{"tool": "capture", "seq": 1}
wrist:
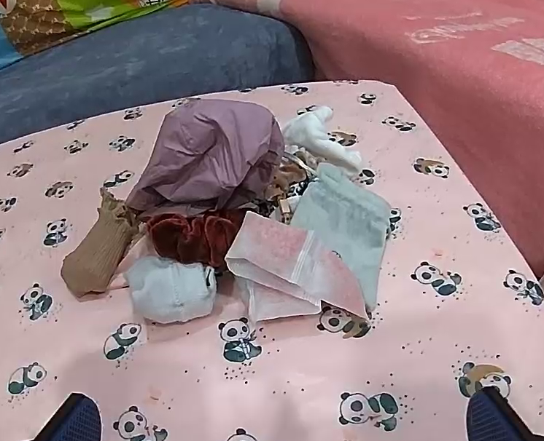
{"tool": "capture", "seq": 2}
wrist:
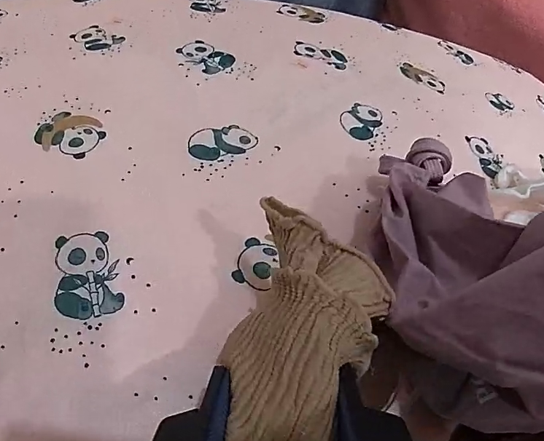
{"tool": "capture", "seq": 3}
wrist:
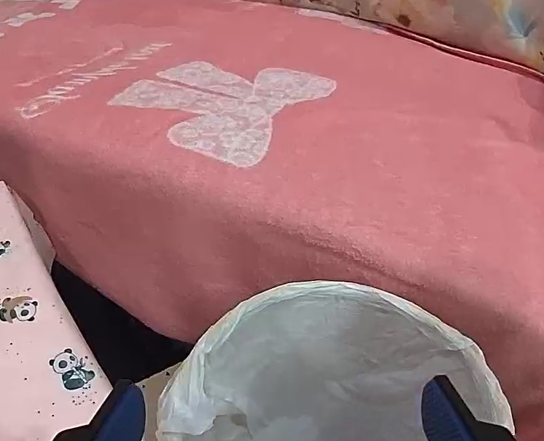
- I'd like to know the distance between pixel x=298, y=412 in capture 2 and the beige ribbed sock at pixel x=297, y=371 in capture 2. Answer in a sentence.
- The Euclidean distance from pixel x=298, y=412 in capture 2 to the beige ribbed sock at pixel x=297, y=371 in capture 2 measures 11 millimetres.
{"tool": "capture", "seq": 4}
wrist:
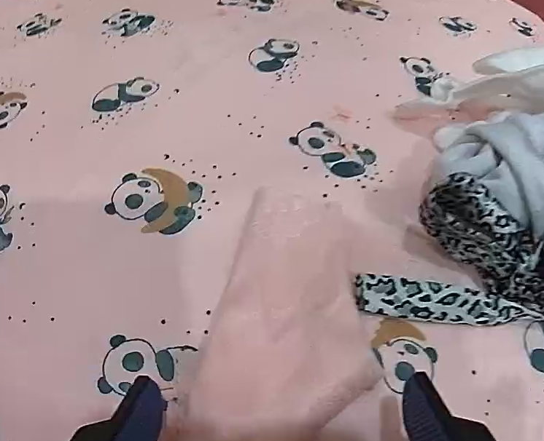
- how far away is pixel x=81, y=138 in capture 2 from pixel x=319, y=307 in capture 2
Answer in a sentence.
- The real-world distance between pixel x=319, y=307 in capture 2 and pixel x=81, y=138 in capture 2 is approximately 135 millimetres.
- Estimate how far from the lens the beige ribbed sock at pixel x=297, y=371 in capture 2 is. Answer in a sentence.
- The estimated depth of the beige ribbed sock at pixel x=297, y=371 in capture 2 from the camera is 104 millimetres.
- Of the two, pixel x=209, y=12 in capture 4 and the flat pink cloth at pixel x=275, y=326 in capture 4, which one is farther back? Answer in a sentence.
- Out of pixel x=209, y=12 in capture 4 and the flat pink cloth at pixel x=275, y=326 in capture 4, the one further from the camera is pixel x=209, y=12 in capture 4.
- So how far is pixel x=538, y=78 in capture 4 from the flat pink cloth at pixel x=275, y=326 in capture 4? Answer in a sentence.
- The estimated distance from the flat pink cloth at pixel x=275, y=326 in capture 4 to pixel x=538, y=78 in capture 4 is 141 millimetres.
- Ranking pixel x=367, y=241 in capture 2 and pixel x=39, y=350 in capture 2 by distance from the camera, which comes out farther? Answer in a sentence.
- As for pixel x=367, y=241 in capture 2 and pixel x=39, y=350 in capture 2, the farther away is pixel x=367, y=241 in capture 2.
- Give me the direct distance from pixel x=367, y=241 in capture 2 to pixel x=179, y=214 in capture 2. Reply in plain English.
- Straight-line distance, pixel x=367, y=241 in capture 2 to pixel x=179, y=214 in capture 2: 77 millimetres.
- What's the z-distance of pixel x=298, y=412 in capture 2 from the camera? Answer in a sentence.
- The z-distance from the camera to pixel x=298, y=412 in capture 2 is 98 millimetres.
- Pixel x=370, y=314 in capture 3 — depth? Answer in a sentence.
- The camera sees pixel x=370, y=314 in capture 3 at a depth of 360 millimetres.
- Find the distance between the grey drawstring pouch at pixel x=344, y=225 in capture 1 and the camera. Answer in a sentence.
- The photo places the grey drawstring pouch at pixel x=344, y=225 in capture 1 at a depth of 320 millimetres.
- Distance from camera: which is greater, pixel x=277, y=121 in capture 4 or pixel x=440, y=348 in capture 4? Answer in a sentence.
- Given pixel x=277, y=121 in capture 4 and pixel x=440, y=348 in capture 4, the farther one from the lens is pixel x=277, y=121 in capture 4.
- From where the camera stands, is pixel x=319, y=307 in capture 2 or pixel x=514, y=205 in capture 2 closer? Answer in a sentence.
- Looking at pixel x=319, y=307 in capture 2 and pixel x=514, y=205 in capture 2, the camera sits closer to pixel x=319, y=307 in capture 2.
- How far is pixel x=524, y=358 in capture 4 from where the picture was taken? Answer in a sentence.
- Pixel x=524, y=358 in capture 4 is at a depth of 138 millimetres.
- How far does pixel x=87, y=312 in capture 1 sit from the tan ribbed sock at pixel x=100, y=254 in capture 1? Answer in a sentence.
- The tan ribbed sock at pixel x=100, y=254 in capture 1 and pixel x=87, y=312 in capture 1 sit about 45 millimetres from each other.
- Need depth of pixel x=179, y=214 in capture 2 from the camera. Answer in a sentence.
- From where the picture was taken, pixel x=179, y=214 in capture 2 is about 171 millimetres away.
